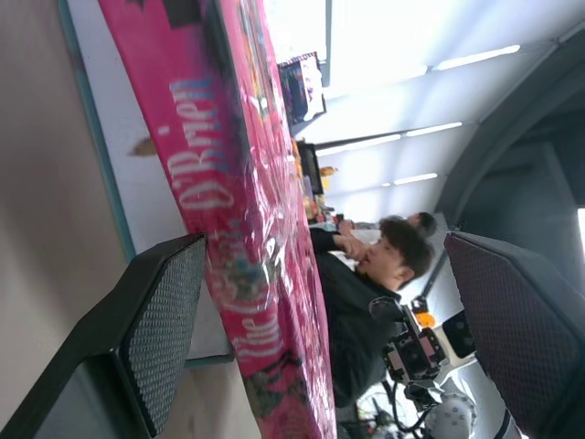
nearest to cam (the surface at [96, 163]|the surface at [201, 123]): the surface at [201, 123]
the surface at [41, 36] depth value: 11.2 centimeters
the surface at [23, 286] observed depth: 8.7 centimeters
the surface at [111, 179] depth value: 13.6 centimeters
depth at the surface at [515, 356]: 7.0 centimeters
